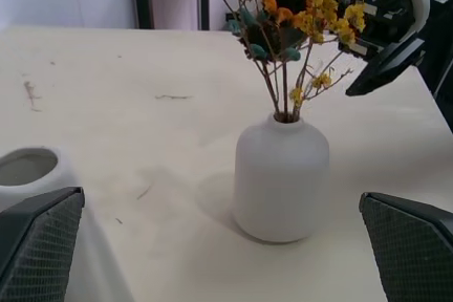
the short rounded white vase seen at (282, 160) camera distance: 11.1 in
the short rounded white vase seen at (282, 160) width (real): 2.6 in
